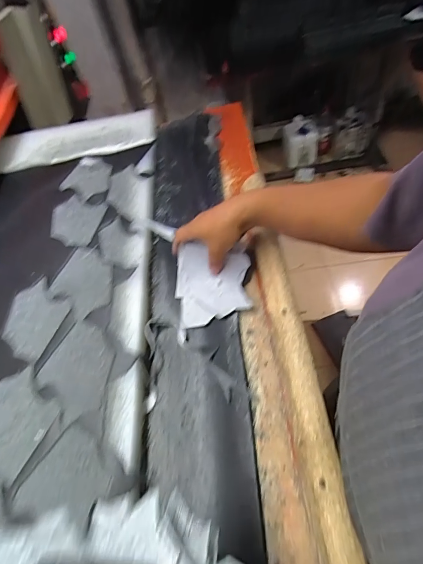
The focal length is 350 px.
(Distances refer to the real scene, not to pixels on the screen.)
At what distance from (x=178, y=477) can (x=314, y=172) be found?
189.0 centimetres

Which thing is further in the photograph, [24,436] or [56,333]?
[56,333]

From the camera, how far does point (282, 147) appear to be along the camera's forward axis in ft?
6.644

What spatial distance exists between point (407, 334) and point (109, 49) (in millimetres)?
1881

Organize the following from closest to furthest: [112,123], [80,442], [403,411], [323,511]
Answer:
1. [403,411]
2. [323,511]
3. [80,442]
4. [112,123]

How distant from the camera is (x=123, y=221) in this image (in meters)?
0.634

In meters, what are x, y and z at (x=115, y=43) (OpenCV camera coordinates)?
(-0.447, -1.112, 1.633)

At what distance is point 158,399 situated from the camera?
1.584 feet

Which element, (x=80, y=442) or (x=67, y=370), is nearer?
(x=80, y=442)

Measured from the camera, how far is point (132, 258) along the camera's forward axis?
1.922 ft

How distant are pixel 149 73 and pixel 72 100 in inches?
36.38

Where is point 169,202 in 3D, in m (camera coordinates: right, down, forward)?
(-0.082, -0.157, 0.695)

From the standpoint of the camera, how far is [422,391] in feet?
0.655

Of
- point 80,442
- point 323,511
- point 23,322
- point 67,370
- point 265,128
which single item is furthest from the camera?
point 265,128

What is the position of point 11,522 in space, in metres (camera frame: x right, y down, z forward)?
(-0.220, 0.265, 0.386)

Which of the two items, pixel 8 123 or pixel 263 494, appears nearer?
pixel 263 494

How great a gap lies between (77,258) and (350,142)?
5.839 feet

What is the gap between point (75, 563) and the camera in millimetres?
241

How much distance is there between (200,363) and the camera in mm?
498

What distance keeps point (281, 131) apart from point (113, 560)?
2.052m

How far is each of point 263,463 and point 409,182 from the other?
337 millimetres

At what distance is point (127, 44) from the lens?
5.216ft

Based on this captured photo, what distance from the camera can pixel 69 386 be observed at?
0.473m
